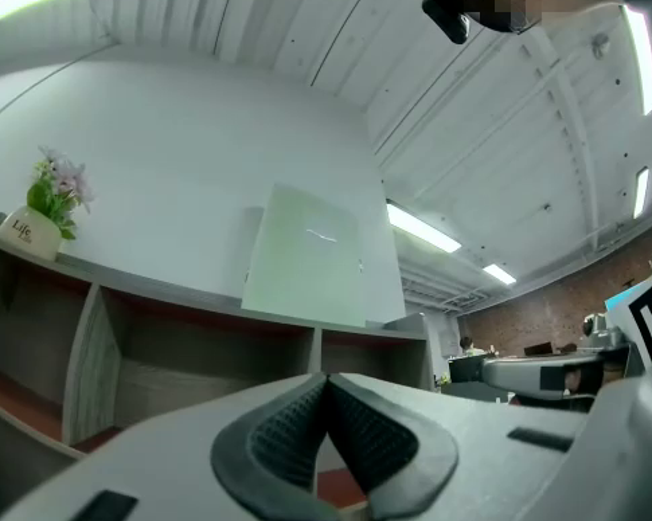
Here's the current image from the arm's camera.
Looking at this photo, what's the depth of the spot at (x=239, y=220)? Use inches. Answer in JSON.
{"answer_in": 19.7}
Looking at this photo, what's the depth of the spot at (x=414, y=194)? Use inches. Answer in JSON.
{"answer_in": 91.8}
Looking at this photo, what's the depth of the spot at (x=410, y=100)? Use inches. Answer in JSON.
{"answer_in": 55.0}
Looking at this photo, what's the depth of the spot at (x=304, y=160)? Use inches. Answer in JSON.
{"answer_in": 29.4}
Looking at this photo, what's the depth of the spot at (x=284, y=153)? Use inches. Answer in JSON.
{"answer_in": 28.0}
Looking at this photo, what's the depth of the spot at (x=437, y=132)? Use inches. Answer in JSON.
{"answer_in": 63.6}
